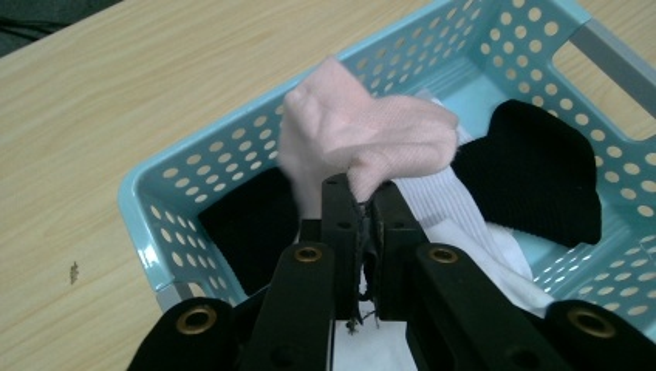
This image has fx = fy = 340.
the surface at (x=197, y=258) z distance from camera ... 20.3 cm.
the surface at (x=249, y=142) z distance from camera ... 21.5 cm.
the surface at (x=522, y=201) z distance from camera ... 23.0 cm.
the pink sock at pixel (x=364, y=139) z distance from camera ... 12.8 cm.
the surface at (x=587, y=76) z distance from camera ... 29.2 cm.
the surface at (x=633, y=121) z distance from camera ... 27.9 cm.
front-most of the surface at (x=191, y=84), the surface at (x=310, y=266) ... The surface at (x=310, y=266).
